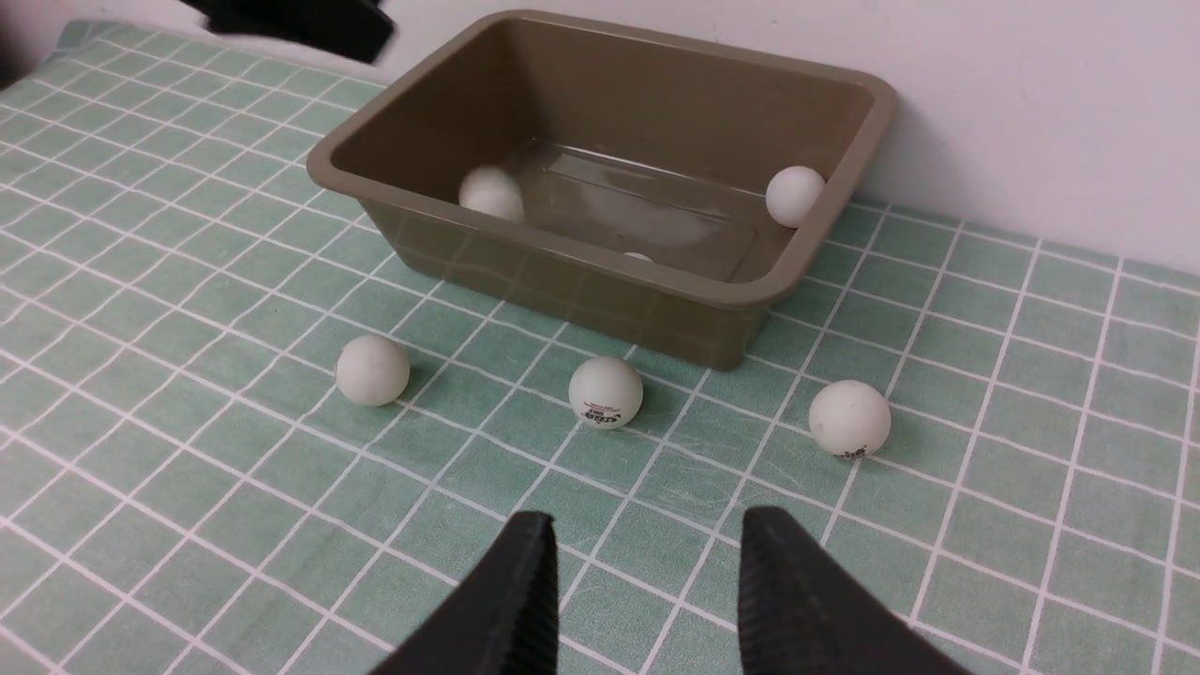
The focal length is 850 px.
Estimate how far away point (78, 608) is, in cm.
41.3
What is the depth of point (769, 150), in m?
0.582
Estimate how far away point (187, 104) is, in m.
0.745
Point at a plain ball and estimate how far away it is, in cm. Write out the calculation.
Location: (847, 411)
Edges: (809, 419), (890, 419)
Span in pixels = 890 − 809 = 81 px
True span ≈ 3.9 cm
Depth = focal length × true span / span in pixels = 850 × 3.9 / 81 = 40.9 cm
